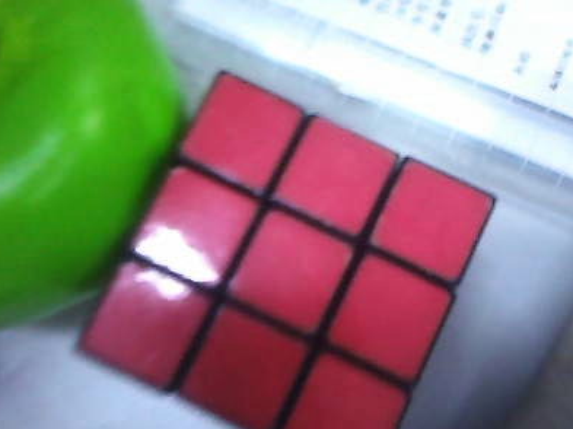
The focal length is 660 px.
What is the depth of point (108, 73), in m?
0.114
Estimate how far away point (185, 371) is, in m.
0.114
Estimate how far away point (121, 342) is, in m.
0.114
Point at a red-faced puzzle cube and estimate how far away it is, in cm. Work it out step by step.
Pixel: (301, 254)
Edges: (151, 207), (432, 345)
Span in pixels = sqrt((432 - 151)**2 + (345 - 207)**2) = 313 px
Physical span ~ 5.5 cm
Depth = focal length * physical span / span in pixels = 660 * 5.5 / 313 = 11.6 cm
